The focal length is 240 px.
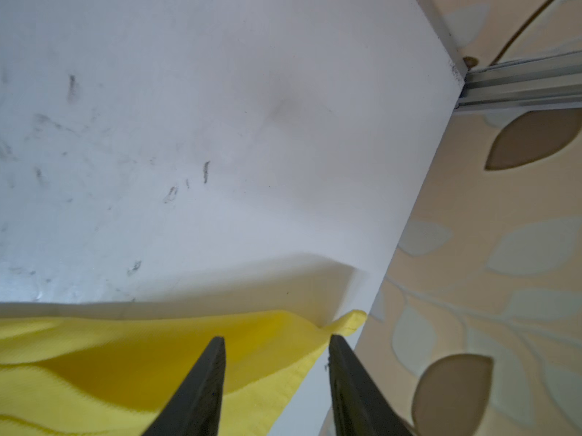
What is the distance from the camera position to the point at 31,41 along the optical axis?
0.10m

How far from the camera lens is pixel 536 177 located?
0.890ft

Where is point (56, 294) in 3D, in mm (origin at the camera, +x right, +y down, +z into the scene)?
(-123, 37, 122)

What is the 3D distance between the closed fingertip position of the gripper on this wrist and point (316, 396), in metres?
0.22

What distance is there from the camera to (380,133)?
227 millimetres

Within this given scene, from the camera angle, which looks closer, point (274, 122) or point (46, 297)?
point (46, 297)

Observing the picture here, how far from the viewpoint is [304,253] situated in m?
0.21

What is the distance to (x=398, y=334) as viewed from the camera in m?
0.33

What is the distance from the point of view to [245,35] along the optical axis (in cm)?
14.3

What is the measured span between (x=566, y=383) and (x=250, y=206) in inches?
11.68

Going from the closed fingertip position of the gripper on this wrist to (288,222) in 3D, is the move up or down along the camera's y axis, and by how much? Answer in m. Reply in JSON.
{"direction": "up", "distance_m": 0.045}

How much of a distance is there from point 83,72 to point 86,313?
0.12 metres

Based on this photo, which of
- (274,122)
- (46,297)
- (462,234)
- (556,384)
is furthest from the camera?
(462,234)

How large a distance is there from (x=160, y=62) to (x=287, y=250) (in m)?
0.14

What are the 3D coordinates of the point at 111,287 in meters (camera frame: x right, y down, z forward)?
(-0.103, 0.037, 0.135)

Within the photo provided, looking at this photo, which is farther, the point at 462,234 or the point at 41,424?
the point at 462,234

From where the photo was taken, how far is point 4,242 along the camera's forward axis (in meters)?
0.11

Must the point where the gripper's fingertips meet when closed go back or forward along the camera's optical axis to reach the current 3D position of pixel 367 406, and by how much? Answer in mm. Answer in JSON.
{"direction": "back", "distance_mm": 30}

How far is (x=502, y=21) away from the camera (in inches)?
9.55

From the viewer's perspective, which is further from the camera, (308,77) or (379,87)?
(379,87)

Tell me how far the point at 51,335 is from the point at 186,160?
0.11 metres

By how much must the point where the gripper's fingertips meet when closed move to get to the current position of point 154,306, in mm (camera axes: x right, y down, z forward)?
(-80, 4, 56)

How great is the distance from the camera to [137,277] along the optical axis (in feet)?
0.47

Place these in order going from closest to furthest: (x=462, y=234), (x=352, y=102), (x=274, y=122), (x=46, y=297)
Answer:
(x=46, y=297), (x=274, y=122), (x=352, y=102), (x=462, y=234)

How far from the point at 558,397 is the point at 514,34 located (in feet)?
1.03

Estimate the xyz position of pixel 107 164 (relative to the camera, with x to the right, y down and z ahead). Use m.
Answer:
(-0.095, -0.026, 0.121)

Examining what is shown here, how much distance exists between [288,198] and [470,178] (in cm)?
25.7
